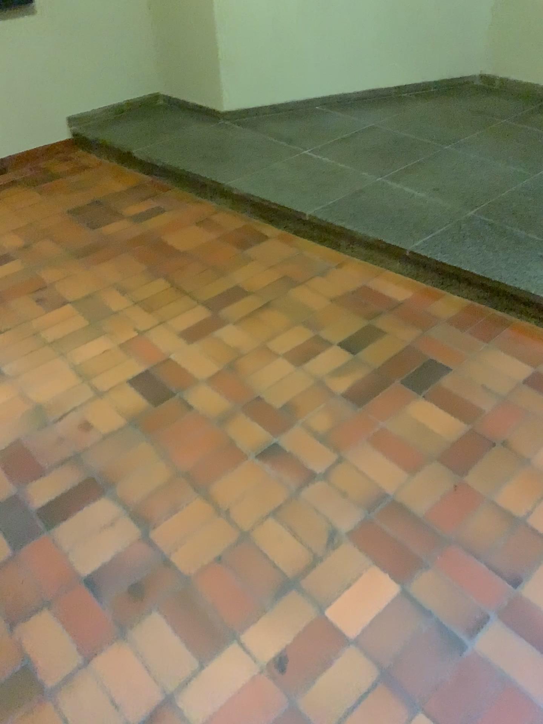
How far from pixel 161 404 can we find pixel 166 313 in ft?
1.81

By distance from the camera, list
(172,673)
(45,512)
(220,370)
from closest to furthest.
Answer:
(172,673) < (45,512) < (220,370)

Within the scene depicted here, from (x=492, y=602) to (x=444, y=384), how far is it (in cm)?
81

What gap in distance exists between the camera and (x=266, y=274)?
277 cm

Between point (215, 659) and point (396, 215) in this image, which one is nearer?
point (215, 659)

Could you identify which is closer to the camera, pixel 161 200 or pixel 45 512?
pixel 45 512

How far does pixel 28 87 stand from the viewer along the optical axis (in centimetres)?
359

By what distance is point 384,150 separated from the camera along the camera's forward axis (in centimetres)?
346

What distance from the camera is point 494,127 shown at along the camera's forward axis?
3.66 meters

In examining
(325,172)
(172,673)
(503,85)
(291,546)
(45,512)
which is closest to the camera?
(172,673)

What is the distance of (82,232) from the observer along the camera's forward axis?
316 centimetres

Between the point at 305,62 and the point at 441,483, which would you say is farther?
the point at 305,62

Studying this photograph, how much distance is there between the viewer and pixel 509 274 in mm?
2428

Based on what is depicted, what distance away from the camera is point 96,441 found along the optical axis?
2016mm

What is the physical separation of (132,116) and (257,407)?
2.74 m

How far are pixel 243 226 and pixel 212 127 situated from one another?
3.56ft

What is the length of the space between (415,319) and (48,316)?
155 cm

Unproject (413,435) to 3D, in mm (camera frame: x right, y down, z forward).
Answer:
(469, 267, 1981)

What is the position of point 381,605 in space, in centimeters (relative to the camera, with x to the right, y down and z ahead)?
(29, 65, 155)

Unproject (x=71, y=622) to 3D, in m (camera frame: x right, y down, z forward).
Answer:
(-0.51, 0.69, 1.54)

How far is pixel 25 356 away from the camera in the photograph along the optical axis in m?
2.38

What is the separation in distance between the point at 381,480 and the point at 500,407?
54 cm

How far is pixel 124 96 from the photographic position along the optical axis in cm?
403
